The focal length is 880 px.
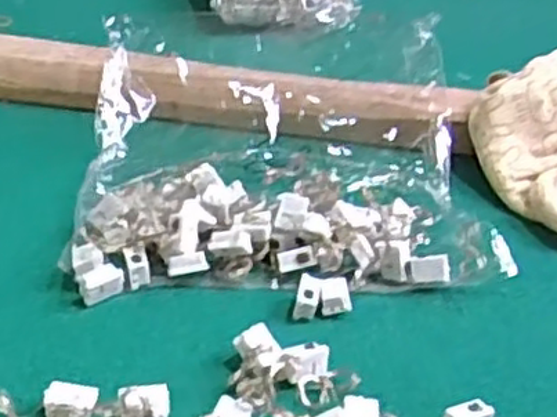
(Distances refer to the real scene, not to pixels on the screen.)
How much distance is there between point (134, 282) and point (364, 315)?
0.519 ft

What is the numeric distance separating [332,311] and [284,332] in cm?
3.8

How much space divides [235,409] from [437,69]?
0.420m

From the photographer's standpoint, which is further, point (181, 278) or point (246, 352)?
point (181, 278)

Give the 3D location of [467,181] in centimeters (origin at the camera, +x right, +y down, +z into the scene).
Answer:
(17.0, -2.4, 79.0)

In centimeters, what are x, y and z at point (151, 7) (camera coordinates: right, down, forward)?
(-16.7, -26.4, 114.6)

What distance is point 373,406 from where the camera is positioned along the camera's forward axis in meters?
0.506

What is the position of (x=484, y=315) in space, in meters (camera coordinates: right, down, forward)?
(0.143, 0.074, 0.617)

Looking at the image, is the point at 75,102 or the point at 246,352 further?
the point at 75,102

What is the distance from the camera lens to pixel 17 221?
0.683m

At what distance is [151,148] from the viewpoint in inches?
30.02

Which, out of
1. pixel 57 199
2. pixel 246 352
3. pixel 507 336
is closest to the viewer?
pixel 246 352

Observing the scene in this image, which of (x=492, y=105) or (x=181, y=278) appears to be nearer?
(x=181, y=278)

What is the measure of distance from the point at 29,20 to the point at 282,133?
46.7 cm

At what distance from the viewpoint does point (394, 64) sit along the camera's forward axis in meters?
0.798

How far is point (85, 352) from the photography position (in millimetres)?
553

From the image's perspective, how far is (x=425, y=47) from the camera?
0.797 m

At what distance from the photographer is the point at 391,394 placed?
1.776ft

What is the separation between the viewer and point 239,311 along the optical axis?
0.598 m

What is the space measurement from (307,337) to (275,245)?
0.296 ft

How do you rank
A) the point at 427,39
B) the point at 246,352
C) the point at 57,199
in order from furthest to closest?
the point at 427,39
the point at 57,199
the point at 246,352

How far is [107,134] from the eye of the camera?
0.760 meters

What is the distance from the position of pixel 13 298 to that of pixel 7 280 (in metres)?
0.026
